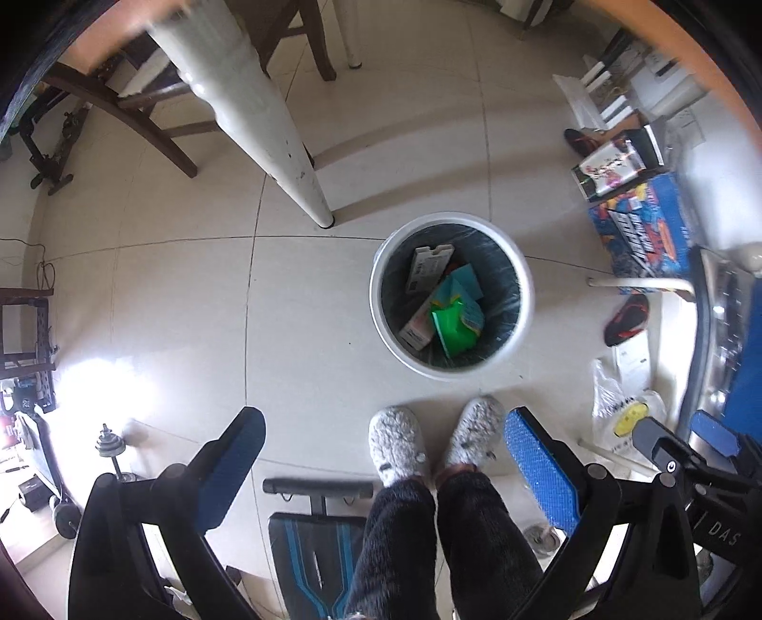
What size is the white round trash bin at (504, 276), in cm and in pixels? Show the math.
Physical span ≈ 24.5 cm
Edge pixels: (418, 218), (482, 369)
Span in pixels = √((482 - 418)² + (369 - 218)²) = 164 px
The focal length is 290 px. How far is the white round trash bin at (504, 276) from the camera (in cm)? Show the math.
Distance = focal length × physical span / span in pixels = 290 × 24.5 / 164 = 43.3 cm
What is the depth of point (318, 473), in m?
0.703
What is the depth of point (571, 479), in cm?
6.9
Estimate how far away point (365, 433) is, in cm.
69.8
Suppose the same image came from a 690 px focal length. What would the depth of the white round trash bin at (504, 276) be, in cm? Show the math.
Distance = focal length × physical span / span in pixels = 690 × 24.5 / 164 = 103.1 cm
